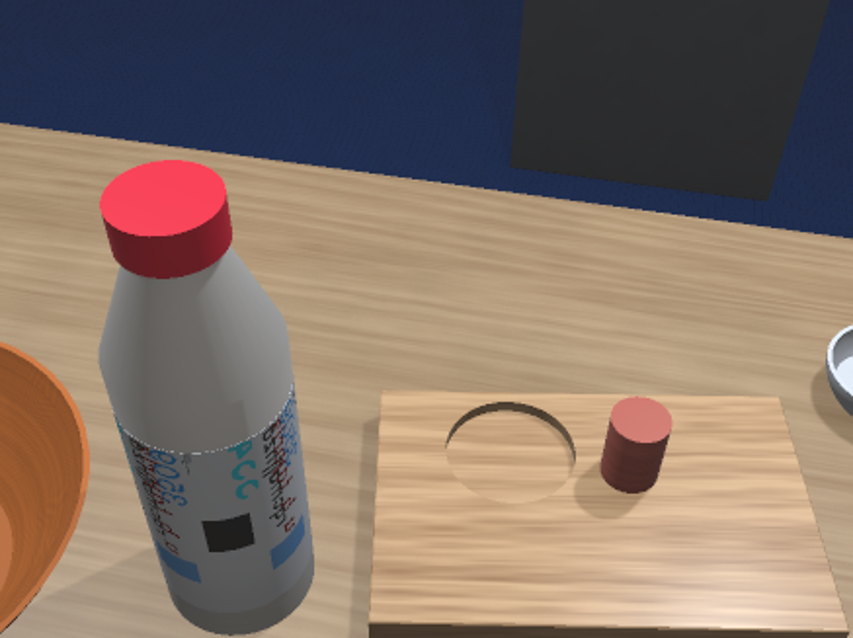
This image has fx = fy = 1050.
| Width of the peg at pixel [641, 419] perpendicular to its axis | 2 cm |
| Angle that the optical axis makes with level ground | 44 deg |
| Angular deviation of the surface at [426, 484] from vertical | 90 deg |
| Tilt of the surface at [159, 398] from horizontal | 69 deg |
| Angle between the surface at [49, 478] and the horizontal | 50 deg |
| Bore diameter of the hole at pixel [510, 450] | 5 cm |
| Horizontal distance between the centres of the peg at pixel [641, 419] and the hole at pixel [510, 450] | 4 cm |
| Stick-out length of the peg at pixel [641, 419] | 3 cm |
